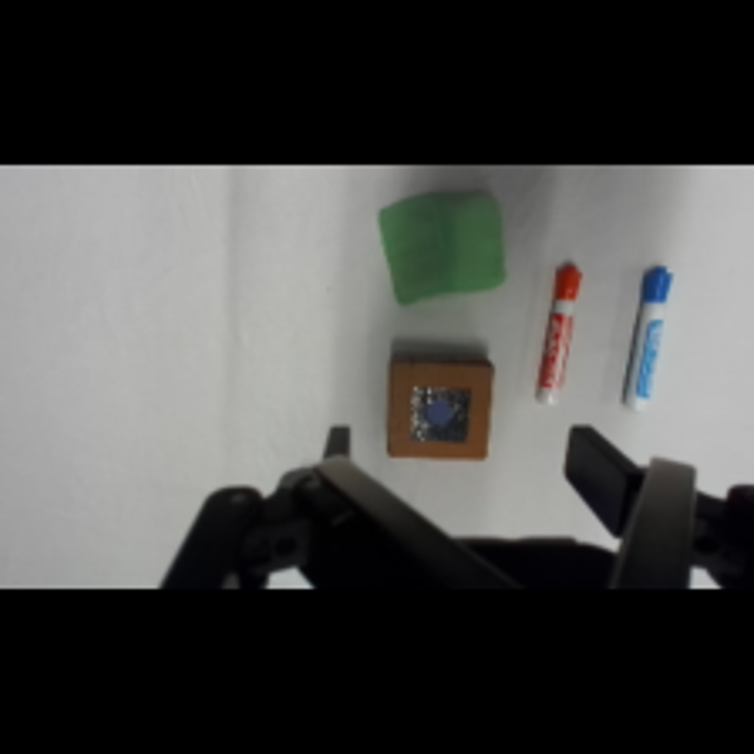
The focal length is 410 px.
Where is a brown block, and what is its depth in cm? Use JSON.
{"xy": [412, 382], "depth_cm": 36.1}
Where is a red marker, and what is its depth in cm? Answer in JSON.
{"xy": [570, 277], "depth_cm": 36.1}
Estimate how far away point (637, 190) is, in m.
0.352
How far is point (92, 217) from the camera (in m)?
0.381
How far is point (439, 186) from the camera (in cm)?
36.0
